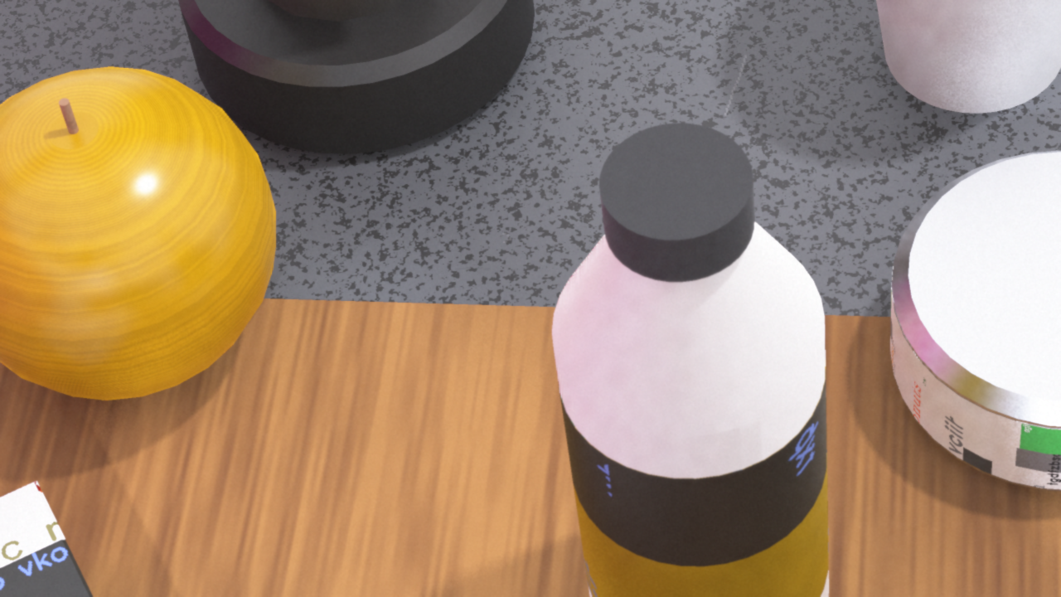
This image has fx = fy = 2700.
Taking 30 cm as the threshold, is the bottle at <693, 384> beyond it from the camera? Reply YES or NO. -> YES
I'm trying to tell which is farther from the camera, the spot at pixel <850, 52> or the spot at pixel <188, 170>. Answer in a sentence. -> Measured from the camera, the farther of the spot at pixel <850, 52> and the spot at pixel <188, 170> is the spot at pixel <850, 52>.
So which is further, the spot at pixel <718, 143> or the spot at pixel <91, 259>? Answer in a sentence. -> Ranking the spot at pixel <718, 143> and the spot at pixel <91, 259> by depth, the farther comes out as the spot at pixel <91, 259>.
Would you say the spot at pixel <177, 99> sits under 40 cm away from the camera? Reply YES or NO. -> NO
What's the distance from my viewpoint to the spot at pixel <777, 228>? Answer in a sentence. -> From the look of it, the spot at pixel <777, 228> is 71.3 cm from the camera.
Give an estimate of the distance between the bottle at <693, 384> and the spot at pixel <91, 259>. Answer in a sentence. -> distance from the bottle at <693, 384> to the spot at pixel <91, 259> is roughly 17.2 cm
